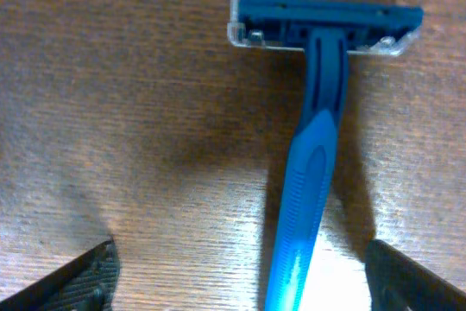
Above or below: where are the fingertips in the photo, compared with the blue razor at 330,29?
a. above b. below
b
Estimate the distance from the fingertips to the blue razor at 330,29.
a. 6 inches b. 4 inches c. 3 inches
c
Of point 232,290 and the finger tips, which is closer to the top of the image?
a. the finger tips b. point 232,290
a
